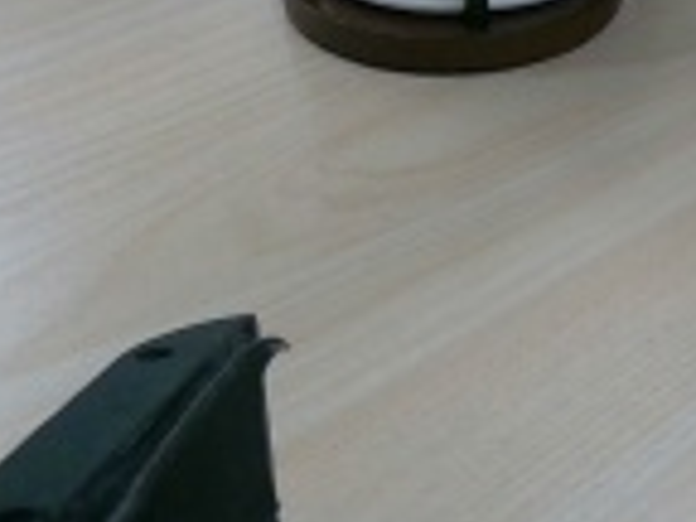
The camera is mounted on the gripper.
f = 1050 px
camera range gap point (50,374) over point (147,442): 14.3 centimetres
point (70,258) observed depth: 25.3 centimetres
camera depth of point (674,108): 27.7 centimetres
